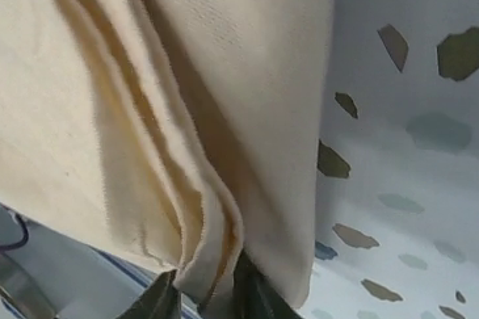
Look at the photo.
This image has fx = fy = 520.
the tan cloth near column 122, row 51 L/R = left
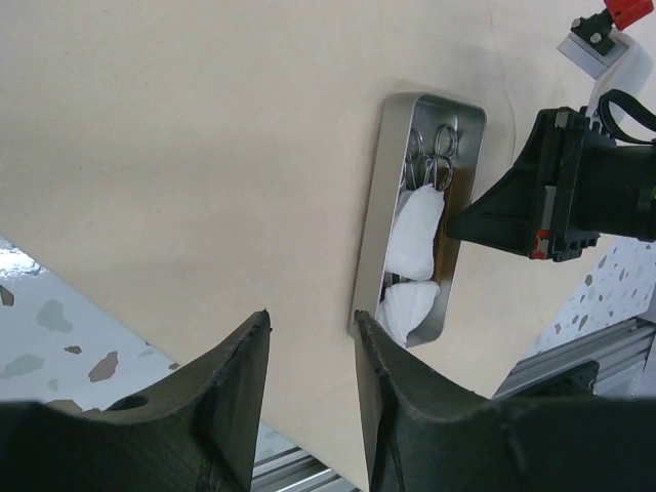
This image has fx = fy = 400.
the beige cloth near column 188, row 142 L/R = left
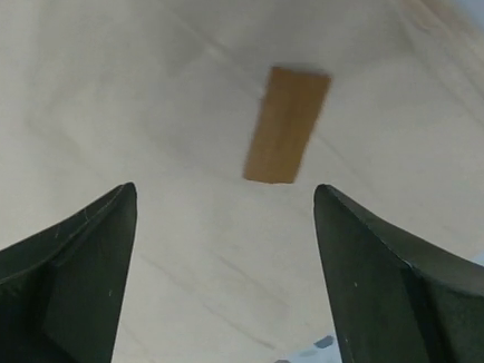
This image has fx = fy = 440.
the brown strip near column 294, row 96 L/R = right
